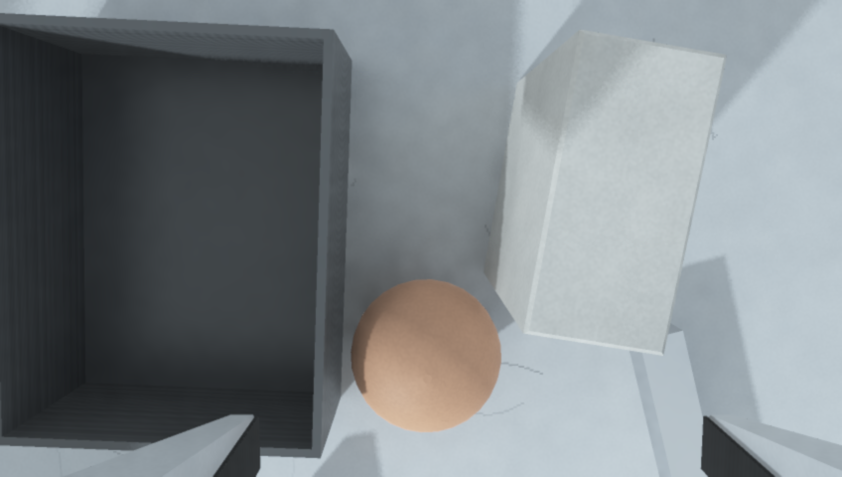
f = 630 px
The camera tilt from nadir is 6 degrees.
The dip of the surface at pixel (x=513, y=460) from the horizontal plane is 0 degrees.
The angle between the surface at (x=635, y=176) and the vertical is 90 degrees.
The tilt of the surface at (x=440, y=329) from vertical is 54 degrees.
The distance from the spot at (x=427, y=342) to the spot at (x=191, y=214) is 8 centimeters.
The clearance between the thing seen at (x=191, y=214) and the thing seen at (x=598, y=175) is 4 centimeters.
